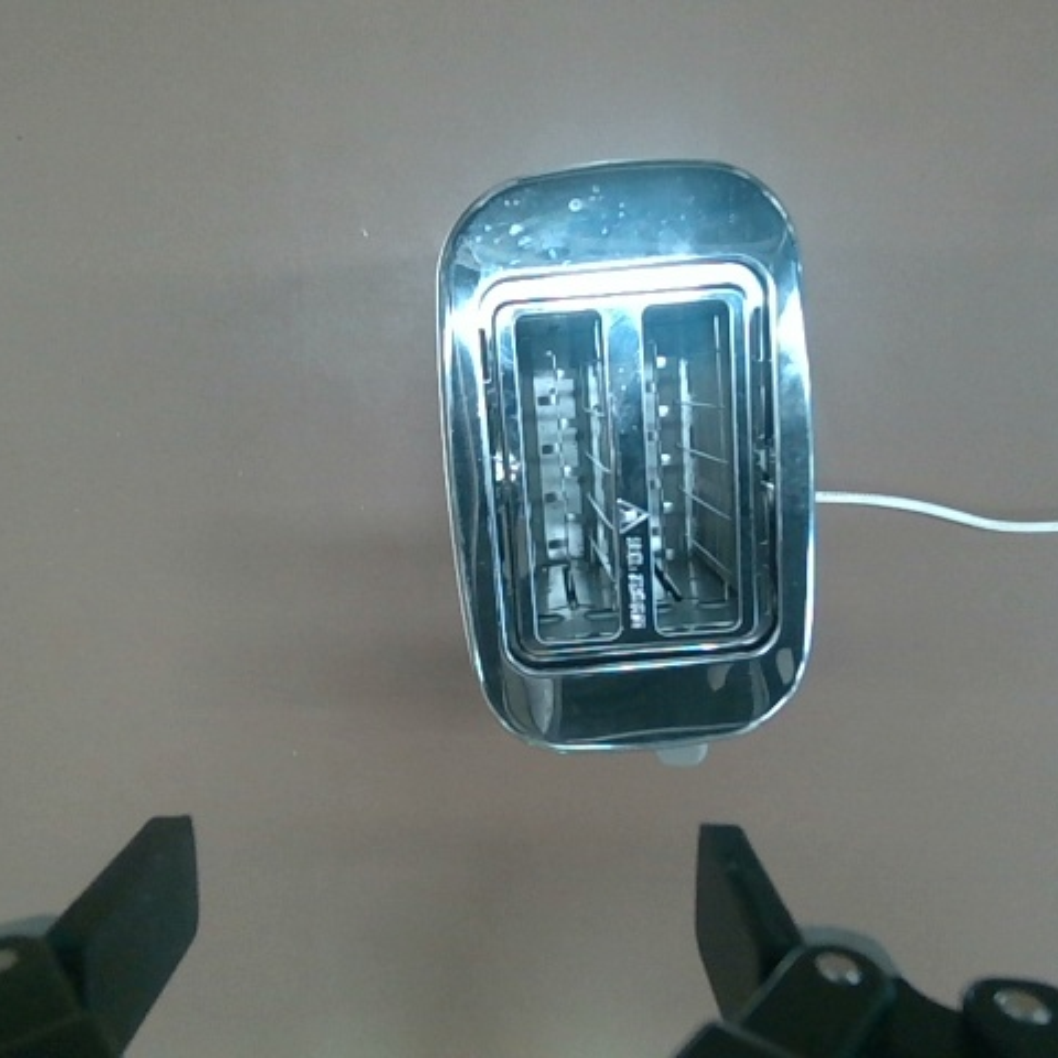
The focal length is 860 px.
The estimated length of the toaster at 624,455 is 24.8 centimeters.
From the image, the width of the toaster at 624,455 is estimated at 15.5 centimeters.
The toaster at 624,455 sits 36.6 centimeters from the camera.
